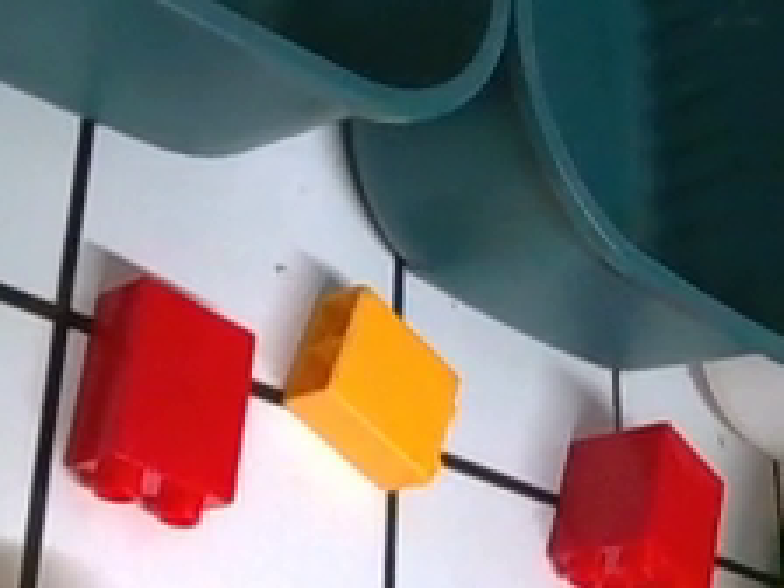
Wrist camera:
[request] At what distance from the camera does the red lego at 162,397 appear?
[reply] 270 mm
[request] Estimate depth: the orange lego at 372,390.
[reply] 316 mm
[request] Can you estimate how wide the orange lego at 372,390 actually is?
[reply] 43 mm
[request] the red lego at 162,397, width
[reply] 33 mm
